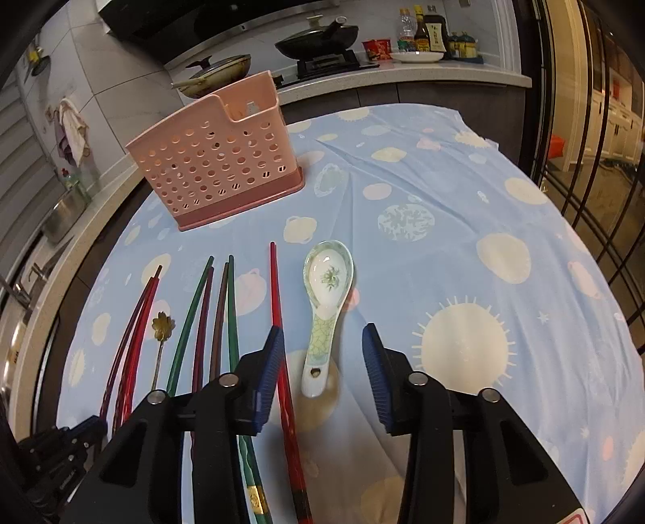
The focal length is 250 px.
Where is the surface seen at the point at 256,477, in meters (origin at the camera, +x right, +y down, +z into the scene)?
(-0.041, 0.123, 0.108)

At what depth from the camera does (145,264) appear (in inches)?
11.01

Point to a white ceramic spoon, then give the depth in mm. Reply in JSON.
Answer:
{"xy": [329, 298], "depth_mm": 178}

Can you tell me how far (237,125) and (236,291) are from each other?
0.167 metres

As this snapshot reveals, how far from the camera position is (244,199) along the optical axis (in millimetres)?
282

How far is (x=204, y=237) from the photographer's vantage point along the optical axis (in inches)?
10.94

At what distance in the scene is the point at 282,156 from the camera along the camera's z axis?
0.256m

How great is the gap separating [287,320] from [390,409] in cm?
12.0

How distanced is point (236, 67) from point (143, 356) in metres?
0.977

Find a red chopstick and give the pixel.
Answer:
(278,323)

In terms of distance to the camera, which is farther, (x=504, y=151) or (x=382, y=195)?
(x=504, y=151)

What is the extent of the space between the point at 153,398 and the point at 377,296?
0.484ft

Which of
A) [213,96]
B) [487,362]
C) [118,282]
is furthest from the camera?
[118,282]

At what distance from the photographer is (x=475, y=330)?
0.137 m

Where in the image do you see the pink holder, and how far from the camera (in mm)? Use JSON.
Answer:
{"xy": [218, 161], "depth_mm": 239}

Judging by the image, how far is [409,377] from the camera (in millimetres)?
77

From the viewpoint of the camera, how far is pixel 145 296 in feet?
0.776

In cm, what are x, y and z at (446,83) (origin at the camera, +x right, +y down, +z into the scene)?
(36.6, -56.2, 52.0)

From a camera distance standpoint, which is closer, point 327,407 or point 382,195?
point 327,407

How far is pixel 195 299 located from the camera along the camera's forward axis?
212mm
